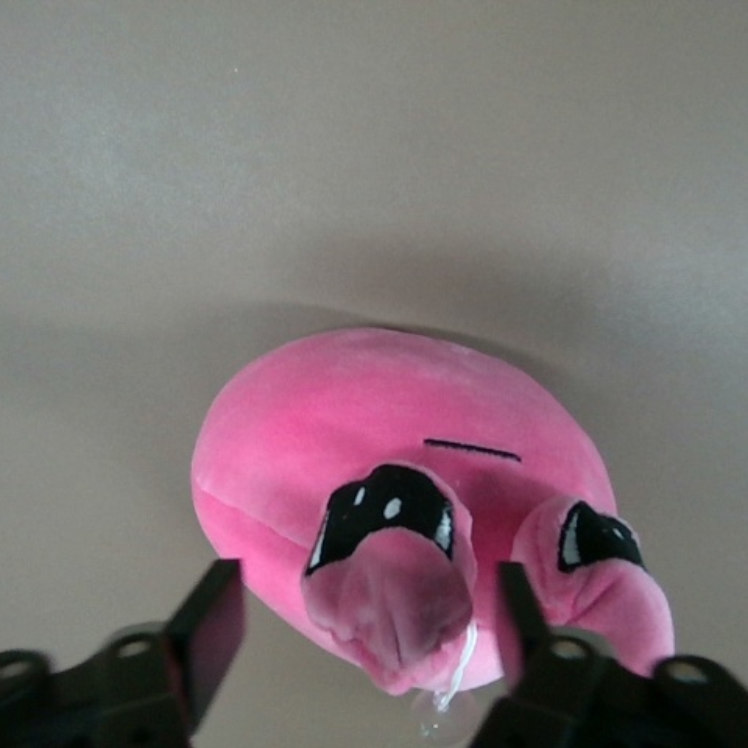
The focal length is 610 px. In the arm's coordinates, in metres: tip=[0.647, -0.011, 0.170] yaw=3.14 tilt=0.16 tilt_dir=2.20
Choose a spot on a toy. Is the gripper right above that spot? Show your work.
Toy: at (374, 466)
Going straight down, the gripper lands at: (367, 609)
Gap right in the image ≈ 0.004 m
Gap up in the image ≈ 0.030 m
Image right, in the arm's axes = (cos(yaw), sin(yaw)) = (cos(3.14), sin(3.14)) = (-1.000, 0.002)
Image up, in the arm's axes = (-sin(yaw), cos(yaw)) = (-0.002, -1.000)
Move = gap right · image right + gap up · image up = 0.004 · (-1.000, 0.002) + 0.030 · (-0.002, -1.000) = (-0.004, -0.030) m
New position = tip + move = (0.647, -0.011) + (-0.004, -0.030) = (0.643, -0.041) m
Length of the move = √((-0.004)² + (-0.030)²) = 0.030 m
Lined up (within 0.02 m)? 0.030 ≥ 0.02, so no
